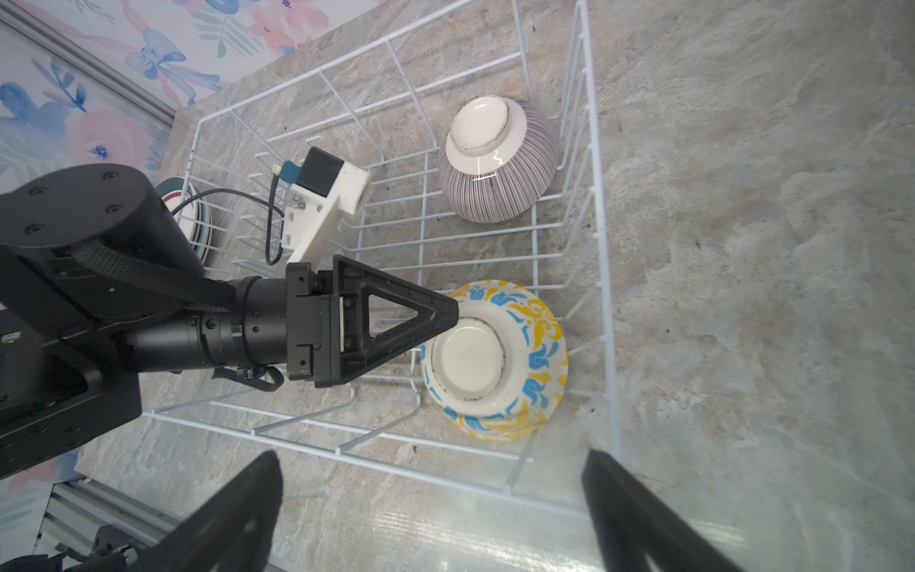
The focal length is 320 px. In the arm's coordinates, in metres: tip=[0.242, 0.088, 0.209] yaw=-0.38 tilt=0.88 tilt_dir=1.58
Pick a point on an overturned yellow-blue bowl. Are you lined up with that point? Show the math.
Overturned yellow-blue bowl: at (494, 361)
Spot straight below the gripper: (519, 430)
Error right in the picture ≈ -0.008 m
Error up in the picture ≈ 0.041 m
Picture right, in the arm's axes = (cos(yaw), sin(yaw)) = (cos(-0.38), sin(-0.38)) = (0.929, -0.371)
Picture up, in the arm's axes = (-sin(yaw), cos(yaw)) = (0.371, 0.929)
Move = error right × picture right + error up × picture up = -0.008 × (0.929, -0.371) + 0.041 × (0.371, 0.929) = (0.008, 0.041) m
New position = tip + move = (0.242, 0.088) + (0.008, 0.041) = (0.250, 0.129) m
Distance to move = √(0.008² + 0.041²) = 0.042 m
Lined up (within 0.02 m)? 0.042 ≥ 0.02, so no
